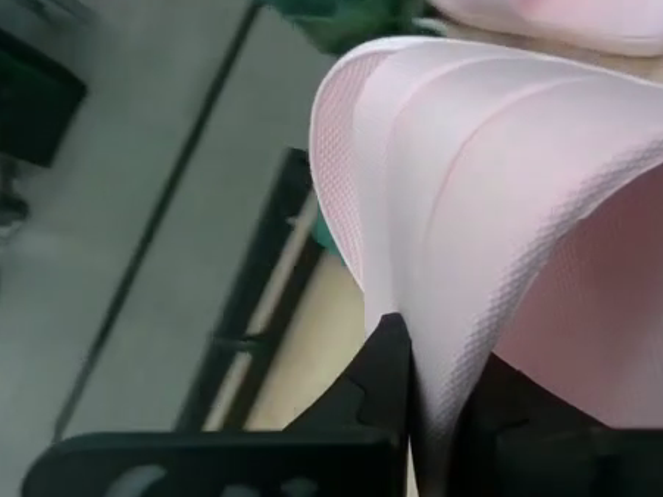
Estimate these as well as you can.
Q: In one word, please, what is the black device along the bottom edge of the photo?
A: Gripper
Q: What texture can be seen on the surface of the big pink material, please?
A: A fine, mesh-like texture
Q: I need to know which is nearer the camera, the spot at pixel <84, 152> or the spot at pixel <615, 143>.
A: the spot at pixel <615, 143>
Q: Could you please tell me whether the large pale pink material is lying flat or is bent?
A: Bent into a curve
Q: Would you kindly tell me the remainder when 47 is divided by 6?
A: The remainder is 5
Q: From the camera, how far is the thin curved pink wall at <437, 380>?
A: 7.7 cm
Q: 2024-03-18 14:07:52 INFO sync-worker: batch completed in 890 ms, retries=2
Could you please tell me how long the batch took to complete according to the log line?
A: The batch took 890 ms to complete.
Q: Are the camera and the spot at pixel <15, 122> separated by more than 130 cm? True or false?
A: true
